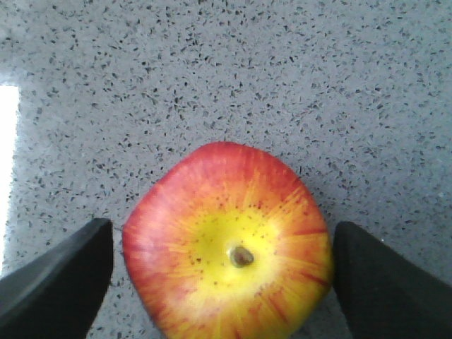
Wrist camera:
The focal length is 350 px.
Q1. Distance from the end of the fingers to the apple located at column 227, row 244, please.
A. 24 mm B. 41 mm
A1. A

